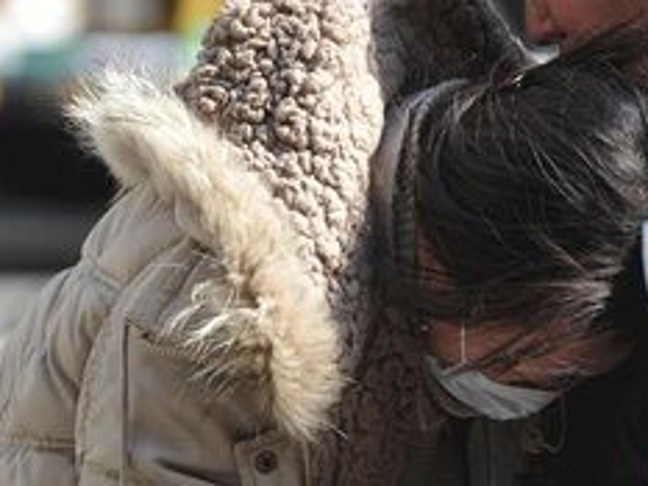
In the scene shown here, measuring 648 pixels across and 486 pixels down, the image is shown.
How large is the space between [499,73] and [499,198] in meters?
0.39

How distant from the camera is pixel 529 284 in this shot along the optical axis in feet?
13.6

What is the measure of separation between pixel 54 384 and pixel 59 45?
14360mm

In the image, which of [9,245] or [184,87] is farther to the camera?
[9,245]

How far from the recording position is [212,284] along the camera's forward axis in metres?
4.20

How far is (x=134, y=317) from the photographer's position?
4.28 m

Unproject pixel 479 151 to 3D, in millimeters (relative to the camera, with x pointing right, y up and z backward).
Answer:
(111, 65, -4135)

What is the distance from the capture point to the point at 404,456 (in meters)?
4.50

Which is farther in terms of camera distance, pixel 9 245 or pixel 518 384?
pixel 9 245

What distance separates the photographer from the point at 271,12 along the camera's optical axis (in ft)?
14.3

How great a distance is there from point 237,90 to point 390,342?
224 millimetres

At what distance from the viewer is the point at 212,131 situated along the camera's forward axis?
4.34m

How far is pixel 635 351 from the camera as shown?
14.1 ft

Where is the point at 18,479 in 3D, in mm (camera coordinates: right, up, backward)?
(-240, -185, -4557)

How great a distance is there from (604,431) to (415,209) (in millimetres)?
260

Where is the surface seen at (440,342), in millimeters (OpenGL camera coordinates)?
(86, -74, -4298)

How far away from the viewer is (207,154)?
425 centimetres

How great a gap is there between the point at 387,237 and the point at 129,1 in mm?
14797

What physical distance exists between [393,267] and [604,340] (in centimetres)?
19

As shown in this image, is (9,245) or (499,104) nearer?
(499,104)

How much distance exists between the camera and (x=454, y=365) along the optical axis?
4294 millimetres
